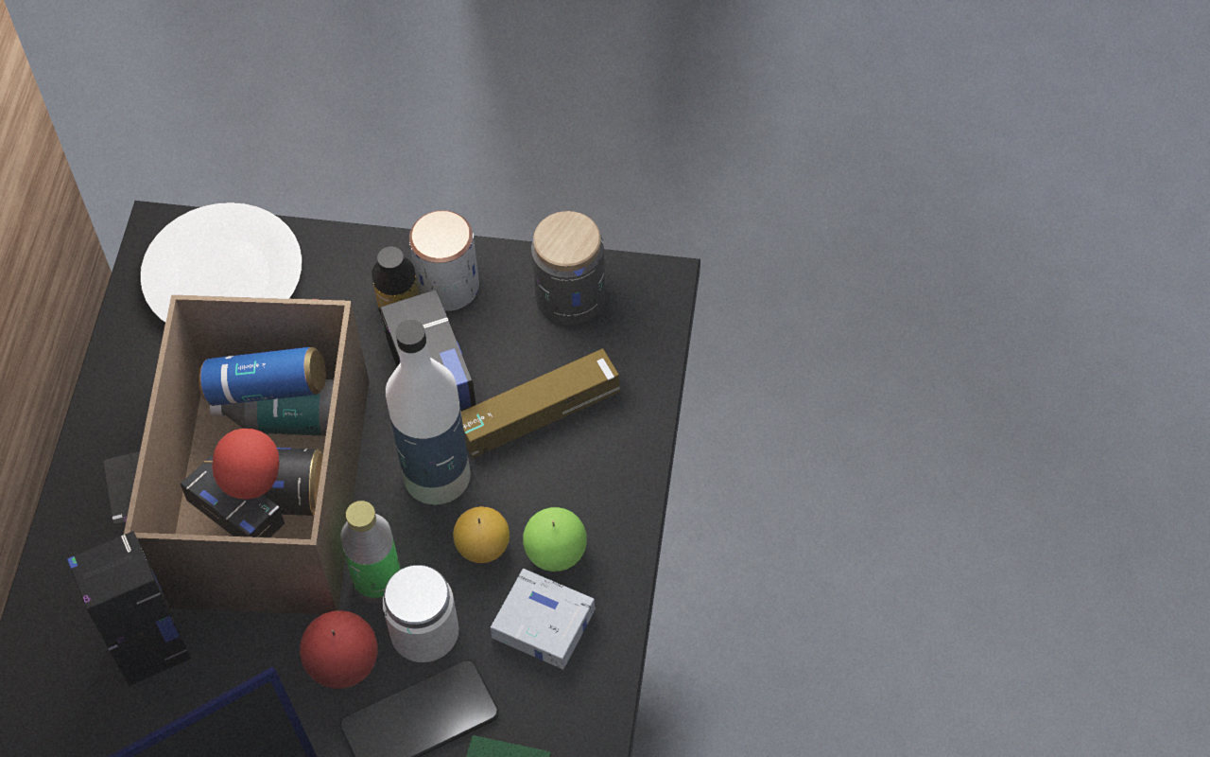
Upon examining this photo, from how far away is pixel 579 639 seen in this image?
2.236 m

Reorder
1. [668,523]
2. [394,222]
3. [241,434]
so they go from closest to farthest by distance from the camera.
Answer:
[241,434] → [668,523] → [394,222]

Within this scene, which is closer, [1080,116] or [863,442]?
[863,442]

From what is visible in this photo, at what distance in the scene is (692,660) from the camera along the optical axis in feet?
9.739

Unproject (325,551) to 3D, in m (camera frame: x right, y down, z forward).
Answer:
(-0.294, 0.181, 2.172)

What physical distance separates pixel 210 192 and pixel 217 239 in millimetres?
931

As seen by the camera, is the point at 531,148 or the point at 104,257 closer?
the point at 104,257

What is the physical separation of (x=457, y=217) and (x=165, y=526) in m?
0.486

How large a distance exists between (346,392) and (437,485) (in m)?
0.145

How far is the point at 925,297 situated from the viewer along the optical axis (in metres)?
3.286

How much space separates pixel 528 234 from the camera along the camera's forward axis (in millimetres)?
3366

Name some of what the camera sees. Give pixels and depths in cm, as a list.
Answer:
- box (543,618): 222.1 cm
- can (445,258): 237.2 cm

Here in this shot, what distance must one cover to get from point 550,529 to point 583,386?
0.200 metres

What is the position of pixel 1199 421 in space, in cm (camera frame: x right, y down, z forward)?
(90.9, 6.6, 315.7)

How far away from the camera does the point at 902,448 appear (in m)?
3.143

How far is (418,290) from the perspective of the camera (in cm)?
244.3

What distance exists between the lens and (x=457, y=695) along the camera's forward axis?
7.217 ft

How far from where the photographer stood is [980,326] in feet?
10.679
